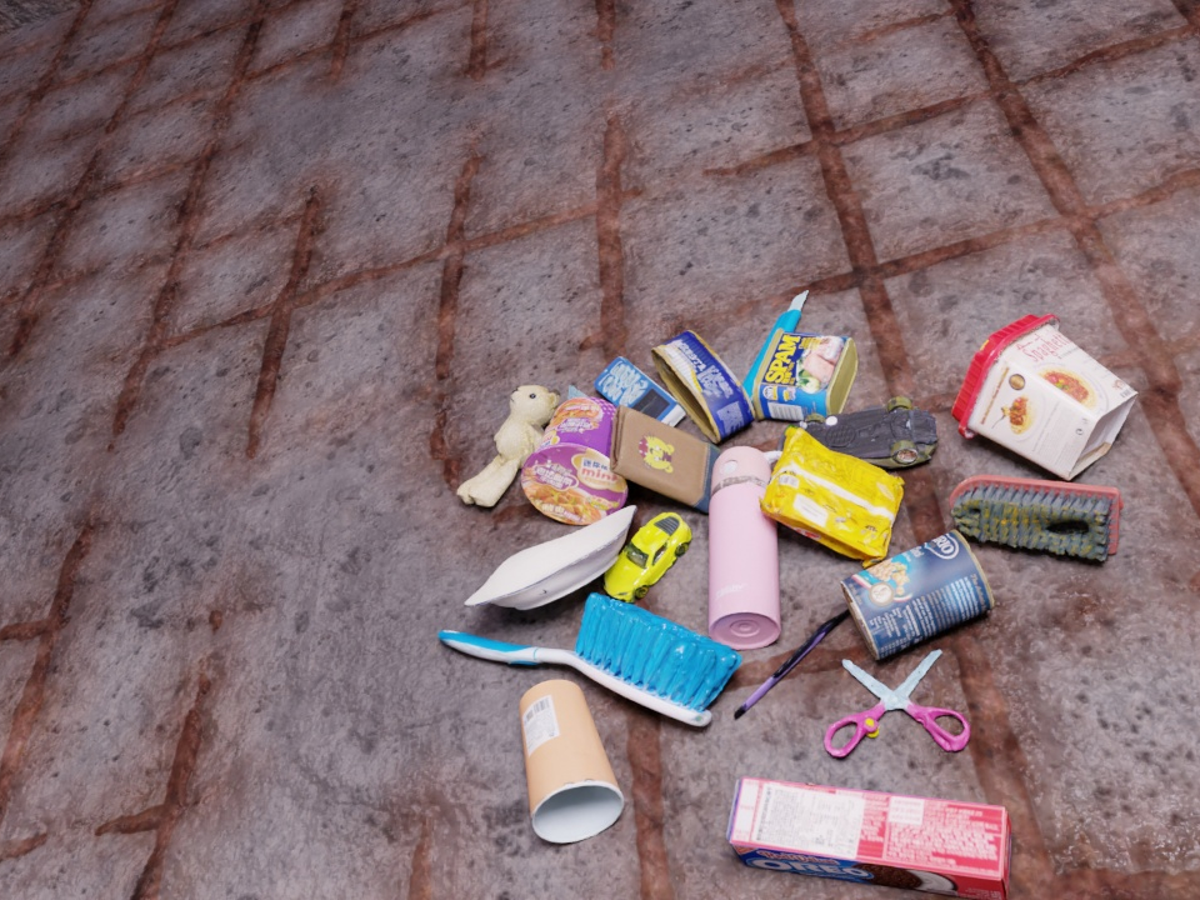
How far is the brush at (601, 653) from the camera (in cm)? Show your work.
Edge pixels: (439, 632), (710, 718)
True size across the line of sight ≈ 26.3 cm
Size in the image = √((710 − 439)² + (718 − 632)²) = 284 px
Focal length ≈ 1150 px
Distance from the camera = focal length × true size / size in the image = 1150 × 26.3 / 284 = 106.5 cm
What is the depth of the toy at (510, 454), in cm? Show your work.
Edge pixels: (543, 386), (476, 506)
True size across the line of sight ≈ 15.1 cm
Size in the image = √((543 − 476)² + (506 − 386)²) = 137 px
Distance from the camera = focal length × true size / size in the image = 1150 × 15.1 / 137 = 126.8 cm
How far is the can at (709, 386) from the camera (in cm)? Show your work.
Edge pixels: (665, 342), (740, 430)
True size across the line of sight ≈ 12.4 cm
Size in the image = √((740 − 665)² + (430 − 342)²) = 116 px
Distance from the camera = focal length × true size / size in the image = 1150 × 12.4 / 116 = 122.9 cm
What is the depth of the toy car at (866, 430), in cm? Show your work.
Edge pixels: (814, 438), (931, 413)
True size across the line of sight ≈ 11.8 cm
Size in the image = √((931 − 814)² + (438 − 413)²) = 120 px
Distance from the camera = focal length × true size / size in the image = 1150 × 11.8 / 120 = 113.1 cm
